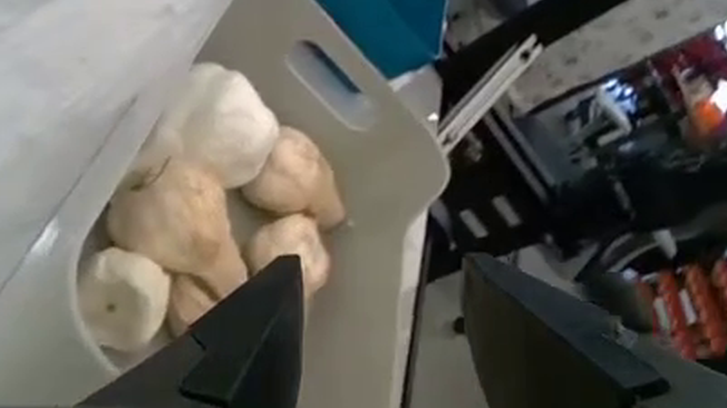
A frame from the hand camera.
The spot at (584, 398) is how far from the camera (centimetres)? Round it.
7 cm
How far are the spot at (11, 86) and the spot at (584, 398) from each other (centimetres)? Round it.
22 cm
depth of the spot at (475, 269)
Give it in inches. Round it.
4 in
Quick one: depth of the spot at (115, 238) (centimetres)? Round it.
20 cm
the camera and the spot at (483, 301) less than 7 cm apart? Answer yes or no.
No
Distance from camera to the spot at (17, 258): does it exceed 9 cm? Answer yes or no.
Yes
